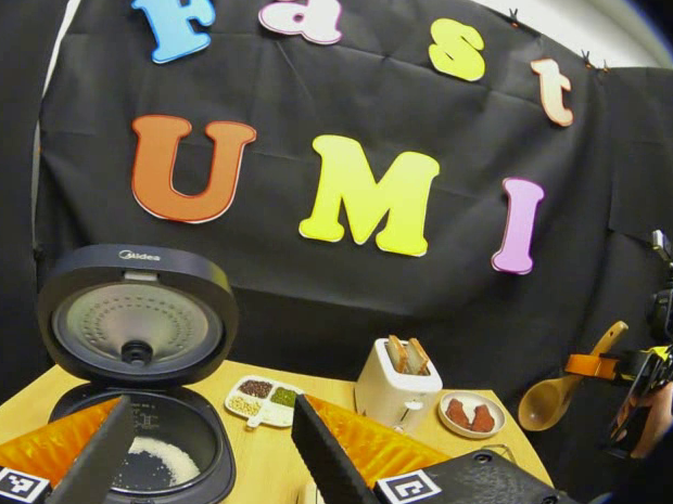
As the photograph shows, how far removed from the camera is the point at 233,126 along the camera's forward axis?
2.636ft

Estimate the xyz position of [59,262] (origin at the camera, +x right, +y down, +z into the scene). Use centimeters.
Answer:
(-25.8, 1.2, 24.9)

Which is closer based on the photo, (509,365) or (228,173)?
(228,173)

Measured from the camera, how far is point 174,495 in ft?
0.759

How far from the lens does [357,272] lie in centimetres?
87.8

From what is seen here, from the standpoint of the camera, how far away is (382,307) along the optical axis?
2.912 ft

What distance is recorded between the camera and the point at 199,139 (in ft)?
2.616

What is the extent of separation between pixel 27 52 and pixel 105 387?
99.8 centimetres

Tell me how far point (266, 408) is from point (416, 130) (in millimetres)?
818

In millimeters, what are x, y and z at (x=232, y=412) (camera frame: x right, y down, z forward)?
(-178, 353, 578)

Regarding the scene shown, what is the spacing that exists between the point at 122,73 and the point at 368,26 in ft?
2.372

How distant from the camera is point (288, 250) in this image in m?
0.857

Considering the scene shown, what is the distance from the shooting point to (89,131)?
28.11 inches

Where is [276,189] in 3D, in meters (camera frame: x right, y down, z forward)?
(-0.145, -0.178, 0.841)

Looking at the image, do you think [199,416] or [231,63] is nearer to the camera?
[199,416]

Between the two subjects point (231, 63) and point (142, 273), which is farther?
point (231, 63)

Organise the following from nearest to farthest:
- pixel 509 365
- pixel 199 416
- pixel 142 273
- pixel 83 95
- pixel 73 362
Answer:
1. pixel 142 273
2. pixel 73 362
3. pixel 199 416
4. pixel 83 95
5. pixel 509 365

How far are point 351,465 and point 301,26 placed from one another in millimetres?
1029

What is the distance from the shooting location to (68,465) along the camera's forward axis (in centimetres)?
6.0

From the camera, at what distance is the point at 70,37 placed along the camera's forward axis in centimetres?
62.0

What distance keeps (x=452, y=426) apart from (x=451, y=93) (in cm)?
91.9

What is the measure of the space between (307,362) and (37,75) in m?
1.209

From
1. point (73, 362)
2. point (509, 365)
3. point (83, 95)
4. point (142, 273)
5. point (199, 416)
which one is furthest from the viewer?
point (509, 365)
